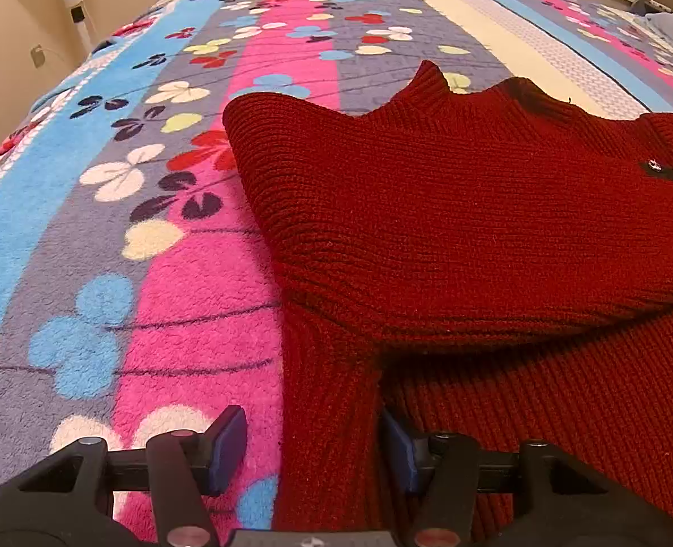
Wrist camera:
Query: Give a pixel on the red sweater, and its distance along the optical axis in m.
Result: (498, 229), 0.193 m
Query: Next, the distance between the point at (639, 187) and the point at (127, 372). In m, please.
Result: around 0.333 m
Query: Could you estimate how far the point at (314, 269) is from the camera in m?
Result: around 0.169 m
